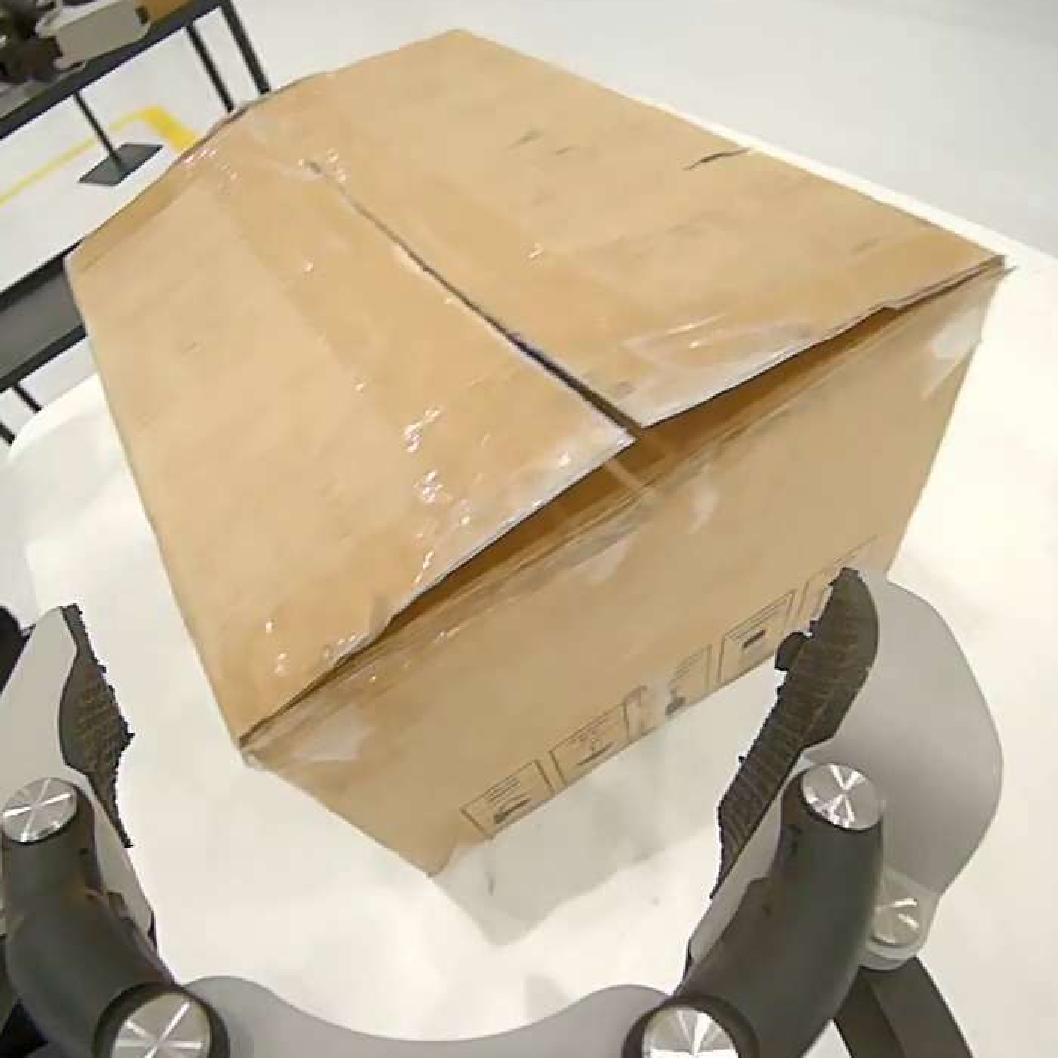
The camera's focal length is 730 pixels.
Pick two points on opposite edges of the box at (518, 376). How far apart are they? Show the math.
Physical size ~ 24.4 cm
Opposite edges: (177, 596), (824, 180)
Apparent size = sqrt((824 - 177)**2 + (596 - 180)**2) = 769 px
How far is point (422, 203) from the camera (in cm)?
28.1
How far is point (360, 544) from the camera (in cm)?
19.8
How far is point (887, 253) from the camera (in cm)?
19.5
